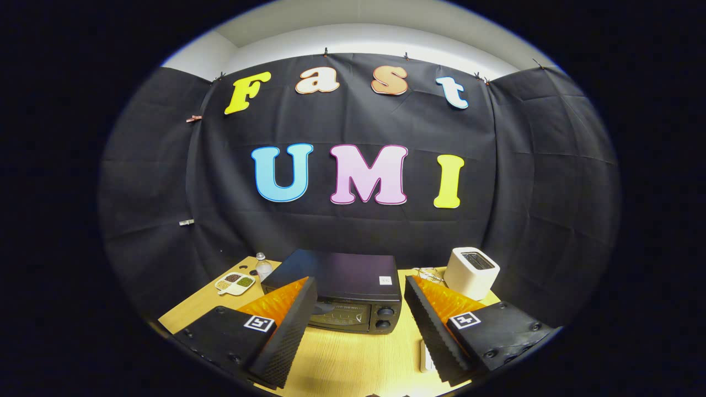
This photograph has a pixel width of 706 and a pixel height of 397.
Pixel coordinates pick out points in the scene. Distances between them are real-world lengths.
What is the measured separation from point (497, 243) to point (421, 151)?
0.789 metres

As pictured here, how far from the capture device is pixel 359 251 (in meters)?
0.885

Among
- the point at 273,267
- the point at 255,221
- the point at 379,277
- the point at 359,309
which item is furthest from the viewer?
the point at 255,221

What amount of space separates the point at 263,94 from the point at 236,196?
67.9cm

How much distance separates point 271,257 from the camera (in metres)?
0.858

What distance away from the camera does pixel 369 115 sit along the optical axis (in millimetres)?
785

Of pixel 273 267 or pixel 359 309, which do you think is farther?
pixel 273 267

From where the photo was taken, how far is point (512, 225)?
79.6 centimetres

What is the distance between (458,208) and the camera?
0.863m

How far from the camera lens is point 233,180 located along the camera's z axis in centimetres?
78.3

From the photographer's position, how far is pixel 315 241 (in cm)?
87.6

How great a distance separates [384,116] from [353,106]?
16.2cm

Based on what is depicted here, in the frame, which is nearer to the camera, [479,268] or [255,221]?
[479,268]

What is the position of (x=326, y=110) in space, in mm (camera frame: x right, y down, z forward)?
(-158, -544, 774)

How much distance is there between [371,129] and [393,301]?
2.646 ft

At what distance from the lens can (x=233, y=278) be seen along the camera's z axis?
1.826ft

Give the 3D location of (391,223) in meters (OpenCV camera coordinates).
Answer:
(0.160, 0.096, 0.868)

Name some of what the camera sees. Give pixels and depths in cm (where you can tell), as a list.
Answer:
- wooden table (353,358)
- small clear bottle (263,267)
- black toaster oven (342,295): 33.6 cm
- white divided dish (235,283): 52.0 cm
- white pop-up toaster (472,272): 44.1 cm
